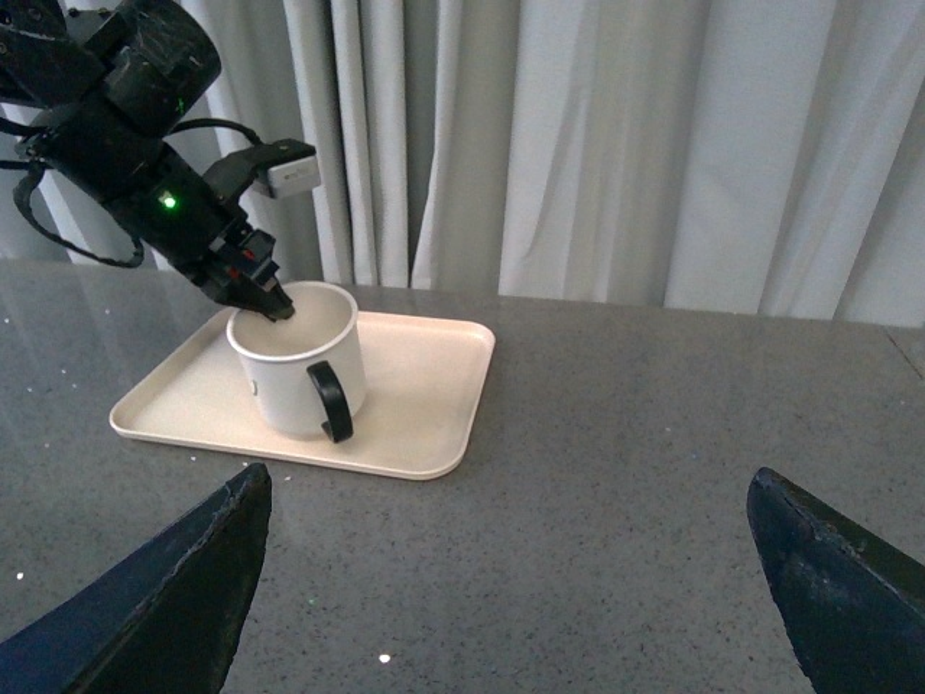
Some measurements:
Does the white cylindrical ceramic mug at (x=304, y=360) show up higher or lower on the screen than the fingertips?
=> higher
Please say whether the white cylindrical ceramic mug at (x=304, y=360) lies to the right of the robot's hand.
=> no
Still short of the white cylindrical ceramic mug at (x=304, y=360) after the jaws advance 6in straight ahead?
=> yes
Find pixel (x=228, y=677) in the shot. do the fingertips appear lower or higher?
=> higher
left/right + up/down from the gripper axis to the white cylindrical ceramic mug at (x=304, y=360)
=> left 4.9in / down 5.6in
